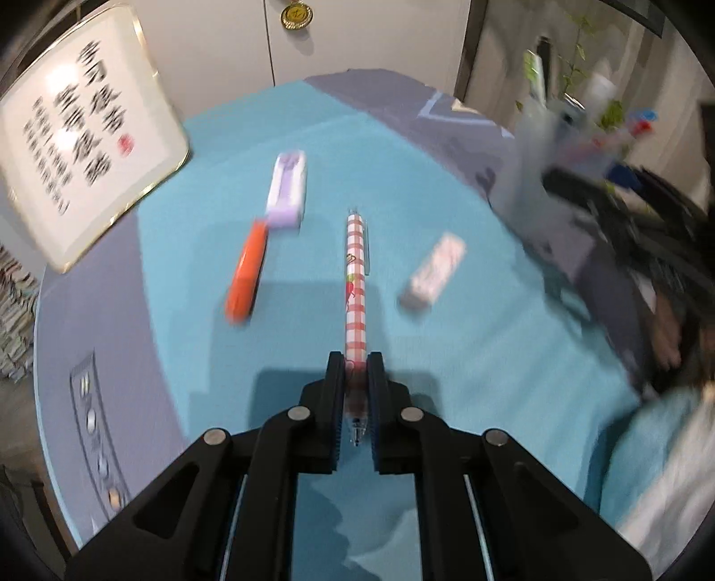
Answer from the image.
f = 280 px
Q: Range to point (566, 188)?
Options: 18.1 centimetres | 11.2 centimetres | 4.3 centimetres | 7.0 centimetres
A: 11.2 centimetres
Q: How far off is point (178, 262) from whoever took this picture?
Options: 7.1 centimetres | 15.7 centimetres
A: 15.7 centimetres
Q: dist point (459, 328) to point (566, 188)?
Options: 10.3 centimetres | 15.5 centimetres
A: 10.3 centimetres
